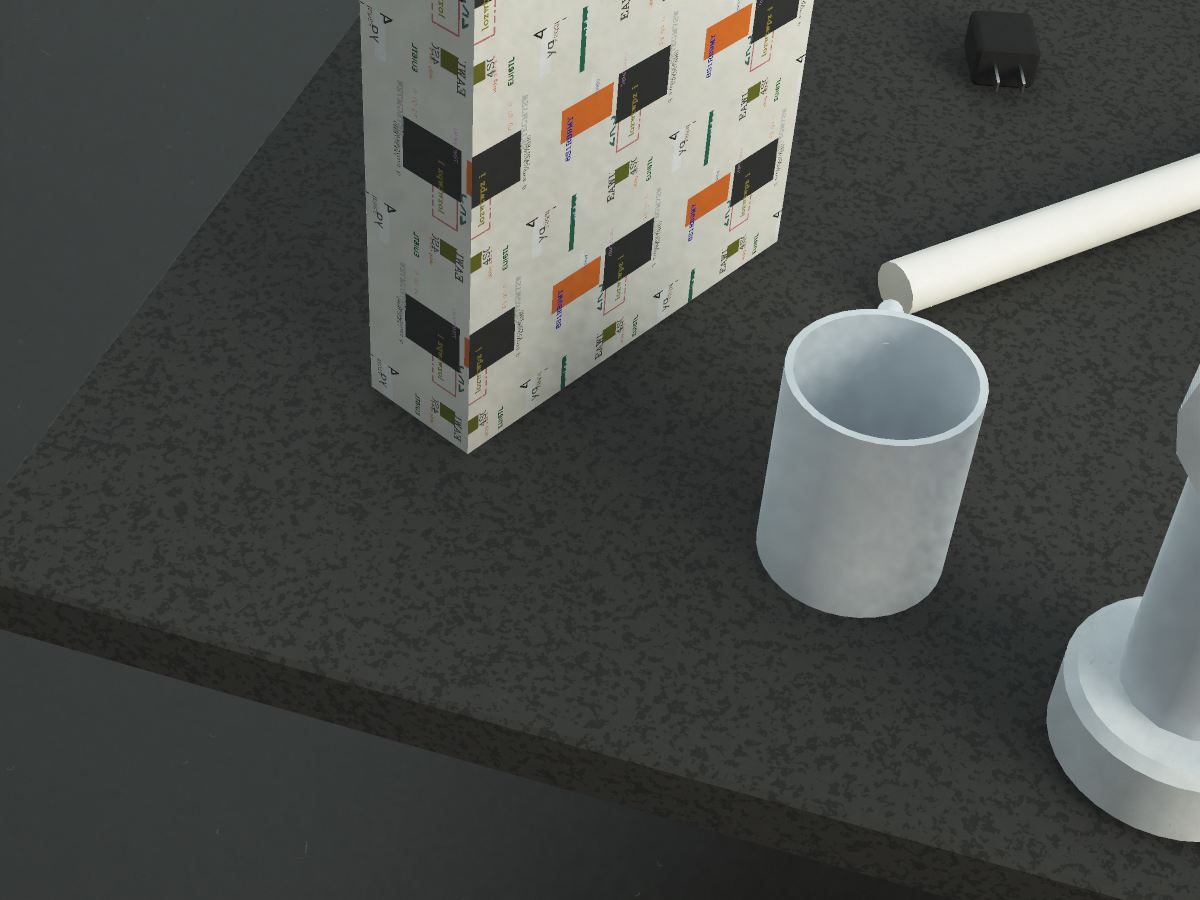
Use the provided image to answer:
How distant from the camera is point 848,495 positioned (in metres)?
0.687

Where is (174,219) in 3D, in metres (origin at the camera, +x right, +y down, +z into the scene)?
(-0.402, -0.218, 1.855)

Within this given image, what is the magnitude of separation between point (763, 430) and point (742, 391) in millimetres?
24

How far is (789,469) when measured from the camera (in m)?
0.702

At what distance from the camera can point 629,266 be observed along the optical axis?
799 millimetres

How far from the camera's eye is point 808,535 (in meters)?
0.710

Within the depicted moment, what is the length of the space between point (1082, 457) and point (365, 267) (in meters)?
0.316

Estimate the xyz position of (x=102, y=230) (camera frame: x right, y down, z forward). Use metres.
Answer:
(-0.466, -0.205, 1.836)

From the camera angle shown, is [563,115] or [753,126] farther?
[753,126]

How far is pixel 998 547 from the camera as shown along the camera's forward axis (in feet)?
2.491

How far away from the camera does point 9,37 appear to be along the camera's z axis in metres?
2.059

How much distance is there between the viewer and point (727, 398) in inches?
31.97

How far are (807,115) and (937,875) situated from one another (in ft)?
1.401

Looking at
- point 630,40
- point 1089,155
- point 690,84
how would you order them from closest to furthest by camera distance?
1. point 630,40
2. point 690,84
3. point 1089,155

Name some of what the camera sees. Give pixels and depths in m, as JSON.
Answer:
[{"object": "charger", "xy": [1002, 49], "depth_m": 0.976}]

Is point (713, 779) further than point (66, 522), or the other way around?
point (66, 522)

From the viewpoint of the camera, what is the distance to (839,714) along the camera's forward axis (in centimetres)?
69.6

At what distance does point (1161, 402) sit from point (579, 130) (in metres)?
0.283
